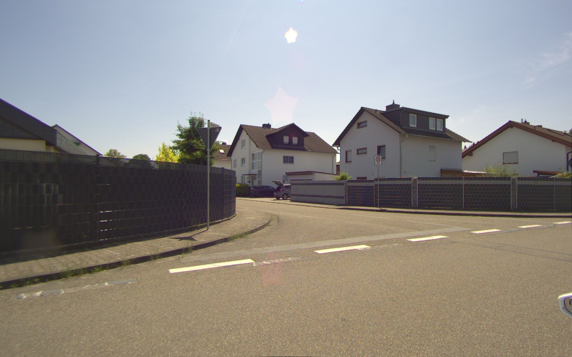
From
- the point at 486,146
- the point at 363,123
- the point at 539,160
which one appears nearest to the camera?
the point at 363,123

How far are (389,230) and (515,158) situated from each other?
107 feet

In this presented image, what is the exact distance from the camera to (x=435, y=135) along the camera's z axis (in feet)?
90.2

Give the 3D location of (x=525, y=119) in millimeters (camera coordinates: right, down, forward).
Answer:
(28754, -7148, 35519)

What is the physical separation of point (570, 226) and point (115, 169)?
46.0 ft

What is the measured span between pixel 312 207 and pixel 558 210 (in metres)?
12.6

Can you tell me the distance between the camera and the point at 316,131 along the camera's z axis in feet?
168

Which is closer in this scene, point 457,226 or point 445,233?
point 445,233

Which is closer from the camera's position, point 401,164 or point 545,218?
point 545,218

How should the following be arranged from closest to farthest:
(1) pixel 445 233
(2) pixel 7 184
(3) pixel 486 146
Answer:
(2) pixel 7 184 < (1) pixel 445 233 < (3) pixel 486 146

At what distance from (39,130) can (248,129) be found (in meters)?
32.8

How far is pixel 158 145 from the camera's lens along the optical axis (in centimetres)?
2038

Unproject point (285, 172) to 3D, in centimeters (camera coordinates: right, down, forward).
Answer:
(-42, -106, 4252)

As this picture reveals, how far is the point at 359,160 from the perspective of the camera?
28.9 m

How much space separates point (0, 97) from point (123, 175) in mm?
7148

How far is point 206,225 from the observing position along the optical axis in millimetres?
8387

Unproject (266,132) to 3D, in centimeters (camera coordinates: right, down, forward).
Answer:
(-319, -688, 4396)

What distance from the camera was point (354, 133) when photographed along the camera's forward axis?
96.8 feet

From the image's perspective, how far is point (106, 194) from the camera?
21.8ft

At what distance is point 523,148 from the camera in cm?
3157

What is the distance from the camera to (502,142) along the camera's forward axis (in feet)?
109

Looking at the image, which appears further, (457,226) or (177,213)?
(457,226)

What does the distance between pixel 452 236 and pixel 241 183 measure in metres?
33.1
